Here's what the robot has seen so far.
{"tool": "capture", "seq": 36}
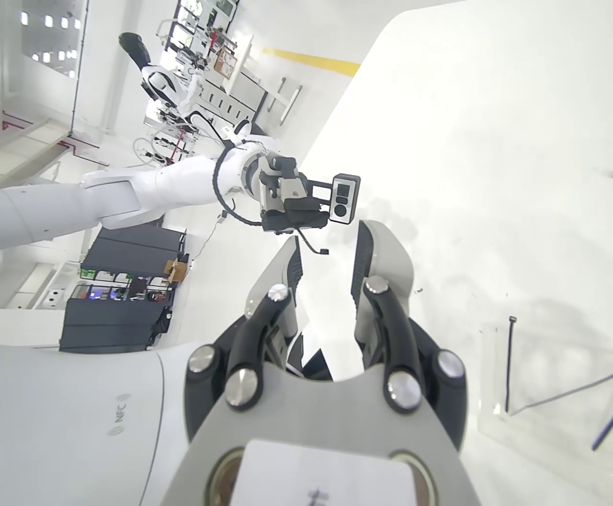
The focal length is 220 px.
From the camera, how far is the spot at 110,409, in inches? 9.5 in
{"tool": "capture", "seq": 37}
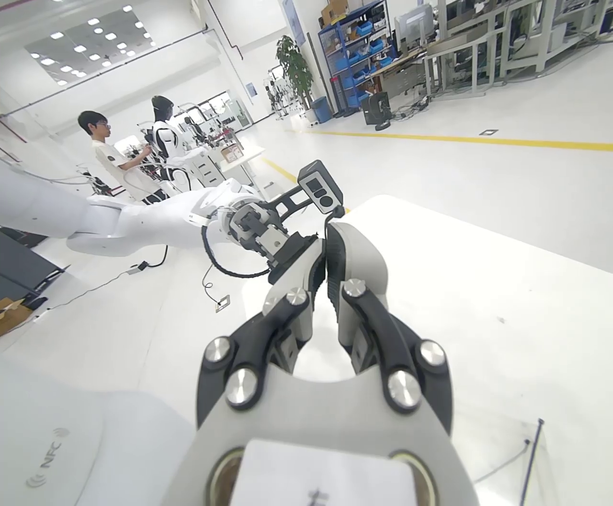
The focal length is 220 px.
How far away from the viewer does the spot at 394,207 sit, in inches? 27.3 in
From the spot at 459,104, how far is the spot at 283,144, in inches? 133.4 in
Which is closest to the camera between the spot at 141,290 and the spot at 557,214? the spot at 557,214
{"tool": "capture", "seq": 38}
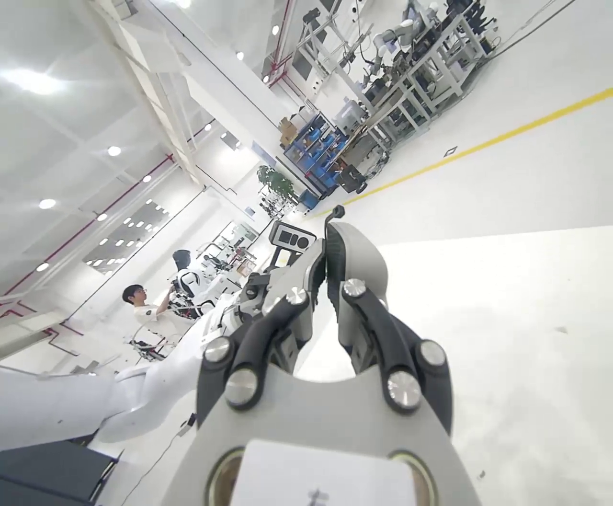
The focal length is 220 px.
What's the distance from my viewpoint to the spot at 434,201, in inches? 74.8 in
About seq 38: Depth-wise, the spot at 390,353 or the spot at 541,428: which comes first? the spot at 390,353
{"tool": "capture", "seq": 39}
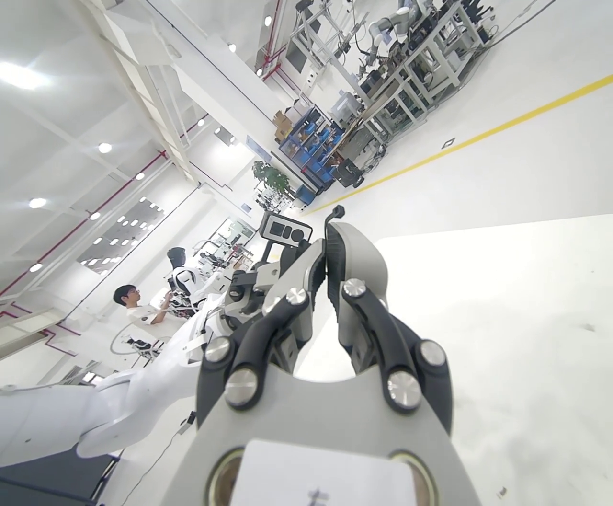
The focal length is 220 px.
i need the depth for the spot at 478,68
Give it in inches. 114.8 in
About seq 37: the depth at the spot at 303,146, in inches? 165.7 in
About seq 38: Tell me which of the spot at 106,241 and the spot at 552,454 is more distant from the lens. the spot at 106,241
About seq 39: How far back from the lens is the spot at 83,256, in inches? 211.8 in
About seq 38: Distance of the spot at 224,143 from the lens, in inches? 255.1 in
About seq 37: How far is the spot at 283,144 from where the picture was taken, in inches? 190.3 in
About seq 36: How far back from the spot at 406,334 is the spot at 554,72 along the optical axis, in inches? 6.7 in
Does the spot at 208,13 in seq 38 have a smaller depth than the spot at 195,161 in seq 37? nope
